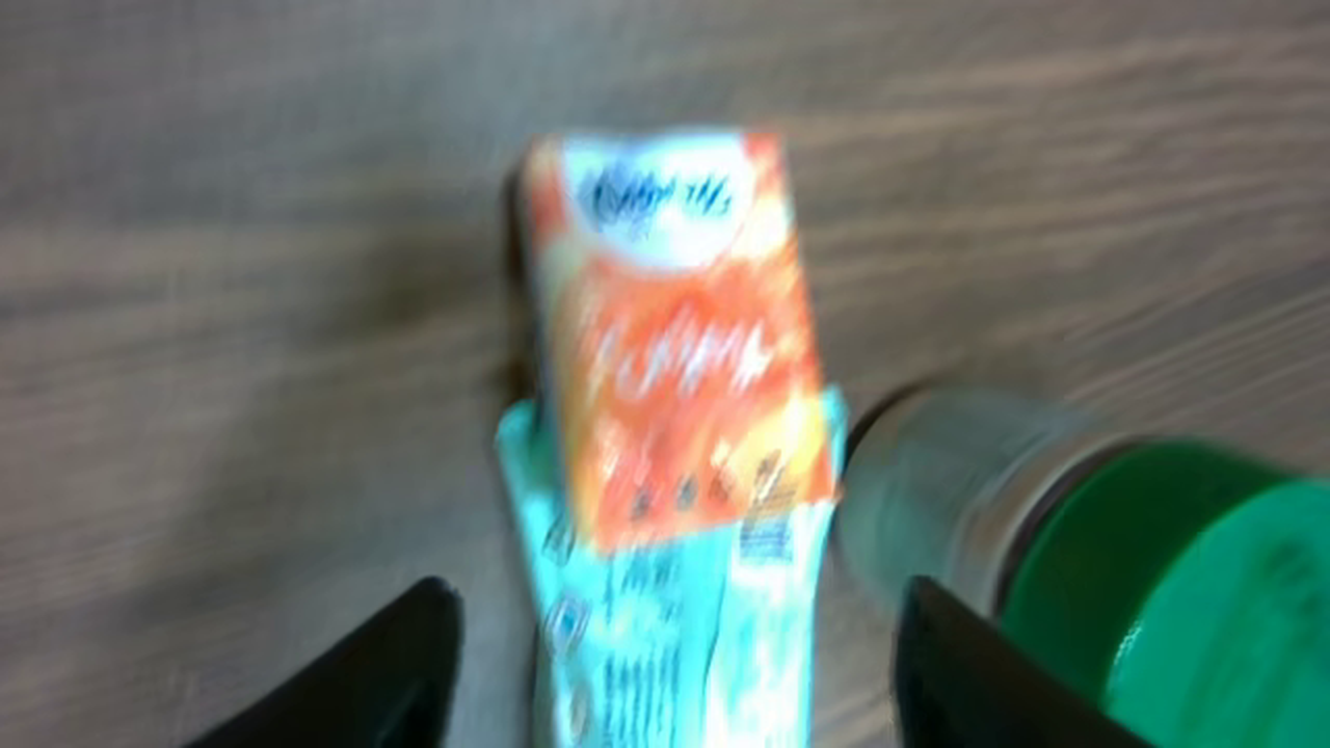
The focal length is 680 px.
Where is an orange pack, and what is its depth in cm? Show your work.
Pixel: (661, 250)
Edge pixels: (645, 138), (707, 526)
Apparent size = sqrt((707 - 645)^2 + (526 - 138)^2) = 393 px
True size: about 7.1 cm
Depth = focal length * true size / apparent size = 680 * 7.1 / 393 = 12.3 cm
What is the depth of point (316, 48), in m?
0.128
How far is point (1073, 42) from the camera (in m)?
0.174
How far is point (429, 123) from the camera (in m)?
0.136
